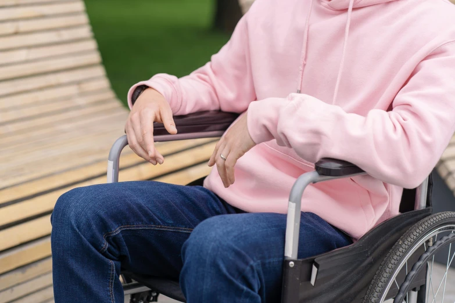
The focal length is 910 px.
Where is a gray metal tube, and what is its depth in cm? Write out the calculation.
Location: (297, 208)
Edges: (284, 256), (316, 172)
Size in the image = sqrt((316 - 284)^2 + (256 - 172)^2) = 90 px
Actual size ≈ 16.8 cm
Depth = focal length * actual size / size in the image = 910 * 16.8 / 90 = 169.9 cm
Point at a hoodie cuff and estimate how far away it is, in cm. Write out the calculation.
Location: (159, 88)
Edges: (131, 86), (176, 94)
Size in the image = sqrt((176 - 131)^2 + (94 - 86)^2) = 46 px
Actual size ≈ 10.2 cm
Depth = focal length * actual size / size in the image = 910 * 10.2 / 46 = 201.8 cm
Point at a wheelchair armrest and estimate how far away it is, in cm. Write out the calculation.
Location: (184, 132)
Edges: (107, 160), (237, 114)
Size in the image = sqrt((237 - 107)^2 + (160 - 114)^2) = 138 px
Actual size ≈ 31.4 cm
Depth = focal length * actual size / size in the image = 910 * 31.4 / 138 = 207.1 cm
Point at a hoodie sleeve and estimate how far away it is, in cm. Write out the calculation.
Location: (211, 80)
Edges: (130, 107), (250, 62)
Size in the image = sqrt((250 - 130)^2 + (107 - 62)^2) = 128 px
Actual size ≈ 29.8 cm
Depth = focal length * actual size / size in the image = 910 * 29.8 / 128 = 211.9 cm
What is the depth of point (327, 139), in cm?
168.2
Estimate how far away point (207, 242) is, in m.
1.664
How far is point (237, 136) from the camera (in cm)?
177.6
